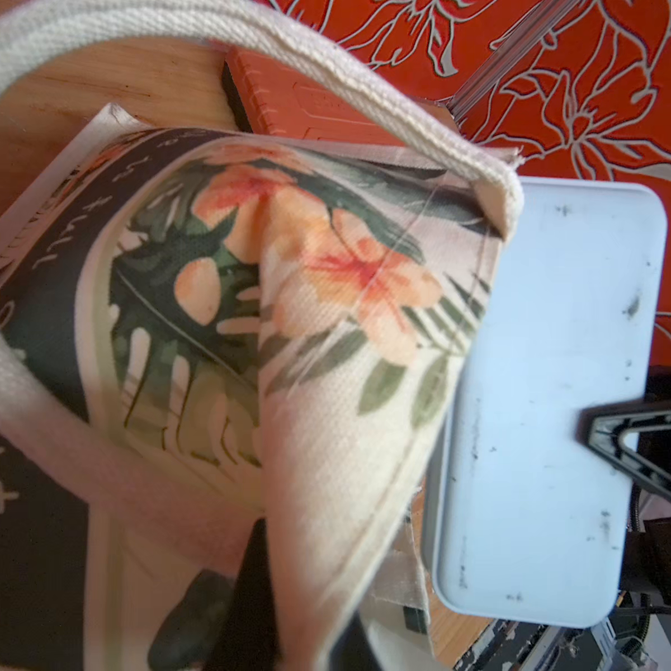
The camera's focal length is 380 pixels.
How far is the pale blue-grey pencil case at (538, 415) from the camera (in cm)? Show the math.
Real size ≈ 19.4 cm
Opposite edges: (511, 619), (571, 180)
Size in pixels = √((571 - 511)² + (619 - 180)²) = 443 px
Depth = focal length × real size / size in pixels = 380 × 19.4 / 443 = 16.6 cm
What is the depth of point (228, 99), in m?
0.47
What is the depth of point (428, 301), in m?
0.10
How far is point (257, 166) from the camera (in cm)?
12.4
